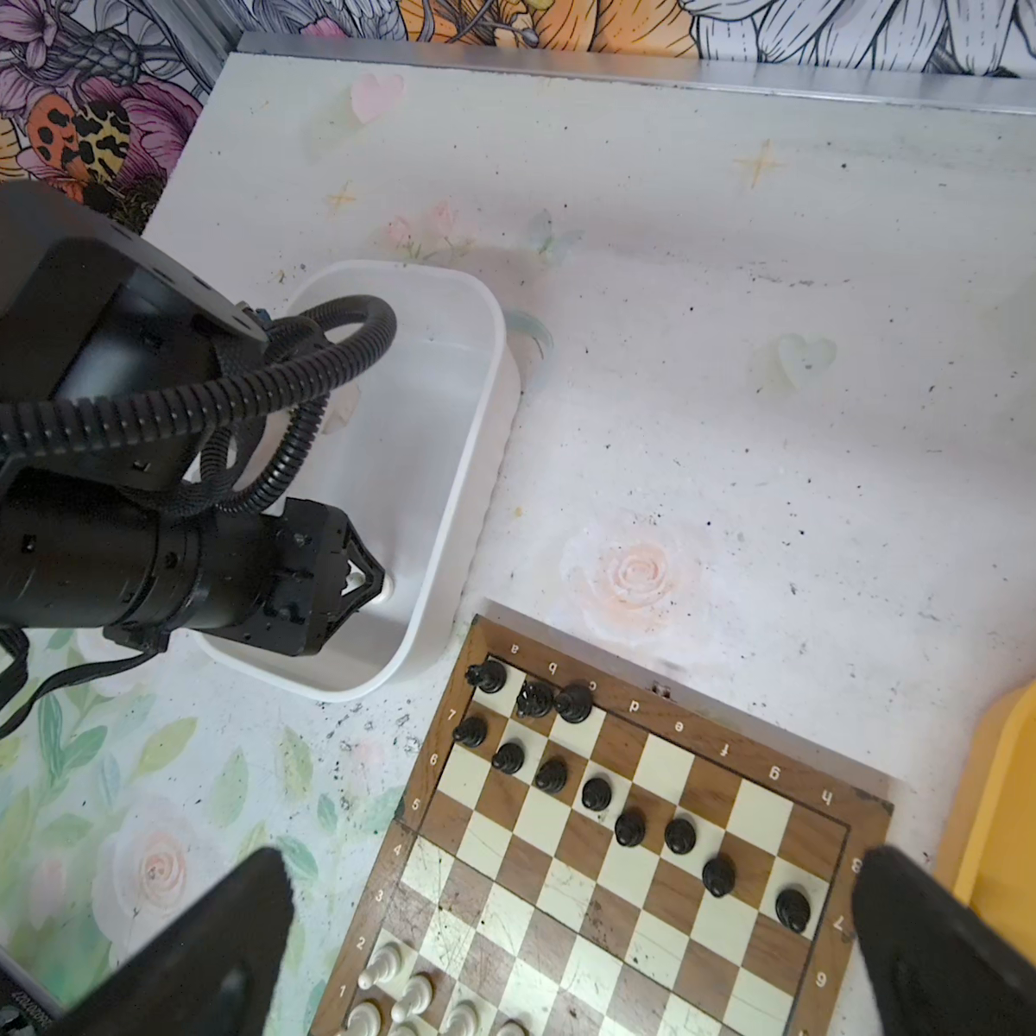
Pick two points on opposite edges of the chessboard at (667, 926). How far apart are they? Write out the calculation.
True size ≈ 24.1 cm
Edge pixels: (392, 824), (837, 990)
Apparent size = sqrt((837 - 392)^2 + (990 - 824)^2) = 475 px
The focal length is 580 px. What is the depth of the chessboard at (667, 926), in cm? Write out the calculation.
Distance = focal length * true size / apparent size = 580 * 24.1 / 475 = 29.4 cm
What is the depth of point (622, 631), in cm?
34.3
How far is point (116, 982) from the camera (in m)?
0.07
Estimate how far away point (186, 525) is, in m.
0.23
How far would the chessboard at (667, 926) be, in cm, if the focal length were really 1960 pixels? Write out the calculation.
Distance = focal length * true size / apparent size = 1960 * 24.1 / 475 = 99.4 cm
